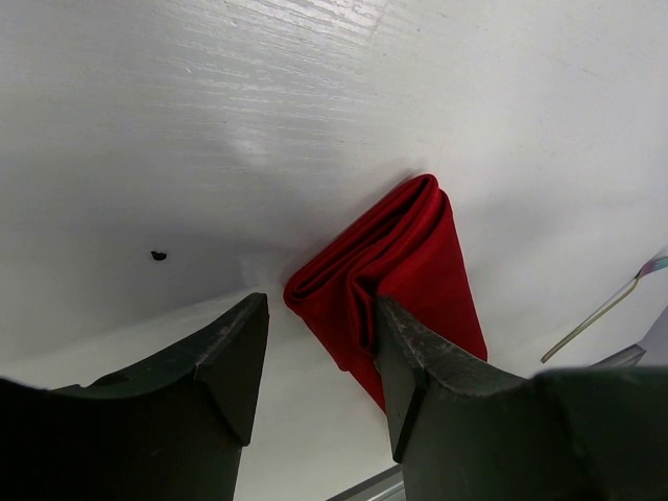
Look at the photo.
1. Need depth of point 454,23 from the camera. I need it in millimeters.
146 mm
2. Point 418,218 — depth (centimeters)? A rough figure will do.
17 cm
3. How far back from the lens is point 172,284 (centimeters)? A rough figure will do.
14 cm
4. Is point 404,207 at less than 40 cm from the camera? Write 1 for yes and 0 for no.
1
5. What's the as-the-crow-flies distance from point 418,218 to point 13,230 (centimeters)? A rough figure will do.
14 cm
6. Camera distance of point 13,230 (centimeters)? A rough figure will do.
10 cm
